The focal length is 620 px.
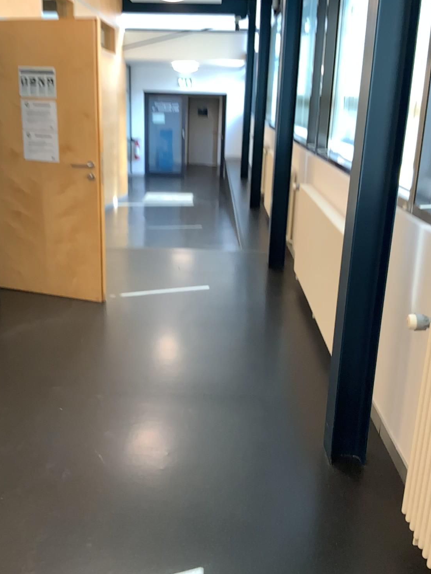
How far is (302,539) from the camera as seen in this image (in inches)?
89.8

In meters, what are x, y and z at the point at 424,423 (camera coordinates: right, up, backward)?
(0.70, -0.46, -2.11)

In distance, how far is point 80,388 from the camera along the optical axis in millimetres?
3353

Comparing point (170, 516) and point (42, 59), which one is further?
point (42, 59)

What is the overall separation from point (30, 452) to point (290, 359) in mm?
1713

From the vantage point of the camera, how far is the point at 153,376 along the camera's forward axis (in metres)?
3.53

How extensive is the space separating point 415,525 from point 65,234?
3.39m

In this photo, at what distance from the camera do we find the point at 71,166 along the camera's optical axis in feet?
14.9

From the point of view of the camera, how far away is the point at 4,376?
3448 millimetres

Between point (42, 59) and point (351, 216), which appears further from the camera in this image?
point (42, 59)

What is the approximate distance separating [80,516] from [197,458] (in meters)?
0.61

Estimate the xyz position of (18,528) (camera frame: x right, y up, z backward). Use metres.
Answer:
(-0.72, -0.88, -2.26)

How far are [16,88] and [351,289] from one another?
315cm

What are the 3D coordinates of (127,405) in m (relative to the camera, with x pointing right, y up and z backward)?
(-0.46, -0.61, -3.20)

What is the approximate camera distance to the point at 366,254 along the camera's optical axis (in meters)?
2.52

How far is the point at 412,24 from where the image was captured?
7.80 feet

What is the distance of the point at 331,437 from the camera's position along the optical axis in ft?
9.18

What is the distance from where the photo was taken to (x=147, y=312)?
14.9 ft

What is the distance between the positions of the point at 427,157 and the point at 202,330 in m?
2.00

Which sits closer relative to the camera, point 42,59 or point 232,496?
point 232,496

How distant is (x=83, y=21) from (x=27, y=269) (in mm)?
1904
